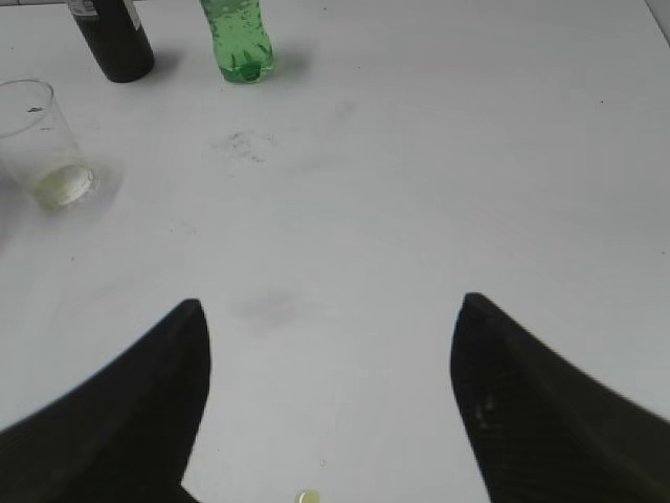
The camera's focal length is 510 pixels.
What is the range offset of the cup at column 42, row 147 behind pixel column 646, row 461?
A) 14 in
B) 3 in
C) 7 in
D) 28 in
Answer: A
What is the range offset of pixel column 188, row 137 behind pixel column 363, row 290? I need it in inches. Roughly is fine.
Answer: 5 in
What is the range offset of pixel column 442, row 77 behind pixel column 112, row 212?
A) 3 in
B) 6 in
C) 10 in
D) 18 in
Answer: A
Report the depth value at pixel column 136, row 302.
A) 10 in
B) 15 in
Answer: B
Please estimate how far pixel column 442, row 77 lies from pixel column 112, row 212.
A) 28 in
B) 13 in
Answer: B
What is the distance between the camera and pixel column 530, row 95?
A) 5 in
B) 20 in
C) 3 in
D) 10 in
Answer: B
